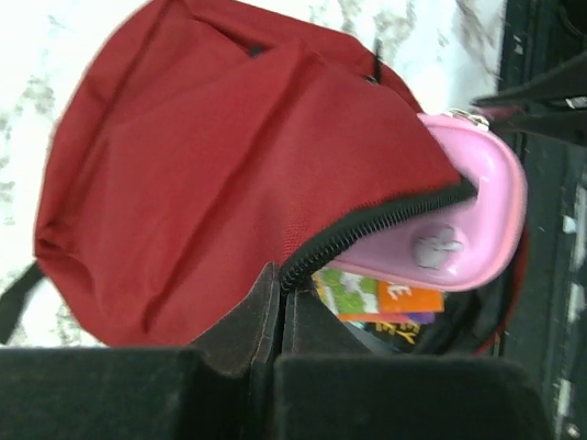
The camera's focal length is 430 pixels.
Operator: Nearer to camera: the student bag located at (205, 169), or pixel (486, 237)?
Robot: Looks like pixel (486, 237).
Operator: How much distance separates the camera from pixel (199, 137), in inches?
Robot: 14.0 inches.
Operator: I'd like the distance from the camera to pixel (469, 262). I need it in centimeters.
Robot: Approximately 23.0 centimeters.
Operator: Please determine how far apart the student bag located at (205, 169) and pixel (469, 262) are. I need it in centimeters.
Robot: It's about 21.5 centimeters.
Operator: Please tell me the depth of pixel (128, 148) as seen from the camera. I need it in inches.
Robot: It's roughly 14.9 inches from the lens.
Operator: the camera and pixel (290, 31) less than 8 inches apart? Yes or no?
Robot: No
